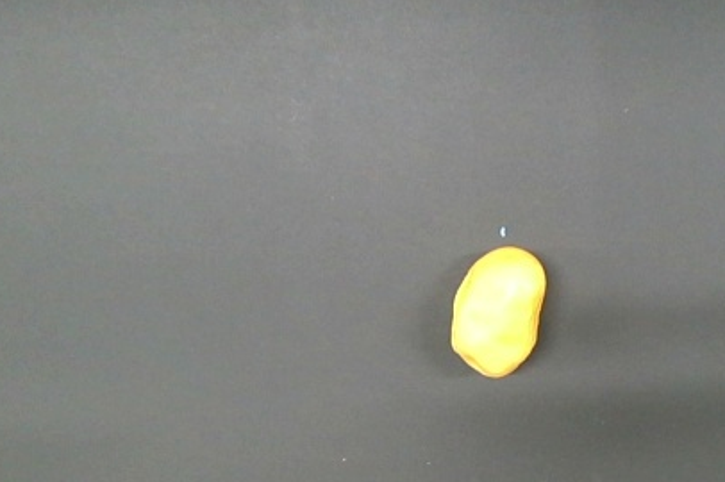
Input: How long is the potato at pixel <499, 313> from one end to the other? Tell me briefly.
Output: Along its longest axis, the potato at pixel <499, 313> measures 9.3 cm.
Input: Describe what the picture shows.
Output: A yellow, potato-like lump lies on a plain dark grey surface, with a tiny pale blue speck just above it.
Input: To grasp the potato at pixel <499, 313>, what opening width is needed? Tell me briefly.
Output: The span of the potato at pixel <499, 313> from edge to edge is 6.5 cm.
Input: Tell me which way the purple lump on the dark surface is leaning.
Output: The lump isn't purple; it is yellow, and its top leans slightly to the right.
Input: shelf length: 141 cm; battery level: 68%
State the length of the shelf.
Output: The shelf is 141 cm long.
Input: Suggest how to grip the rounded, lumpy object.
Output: Grip it gently across its narrower sides.
